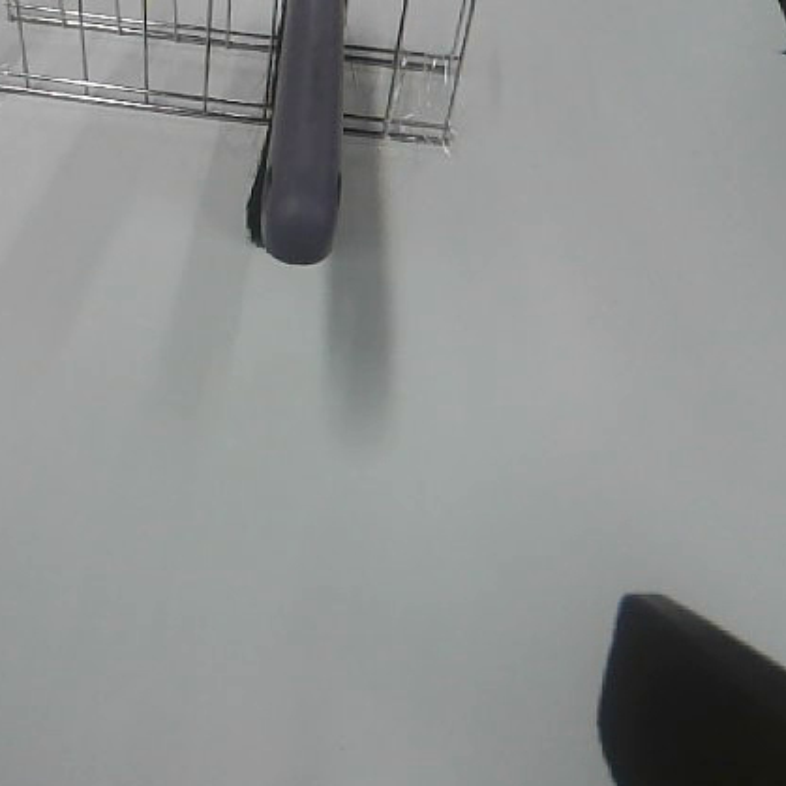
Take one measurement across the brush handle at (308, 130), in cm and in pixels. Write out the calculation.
Actual span ≈ 2.7 cm
Endpoints: (270, 126), (342, 135)
Apparent span = √((342 − 270)² + (135 − 126)²) = 73 px
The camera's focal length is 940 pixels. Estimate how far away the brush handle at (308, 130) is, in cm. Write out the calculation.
Distance = focal length × actual span / apparent span = 940 × 2.7 / 73 = 34.8 cm
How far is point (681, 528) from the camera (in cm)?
40.4
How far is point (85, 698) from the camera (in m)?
0.343
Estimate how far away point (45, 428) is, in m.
0.417
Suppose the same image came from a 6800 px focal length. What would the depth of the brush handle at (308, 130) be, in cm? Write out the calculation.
Distance = focal length × actual span / apparent span = 6800 × 2.7 / 73 = 251.5 cm
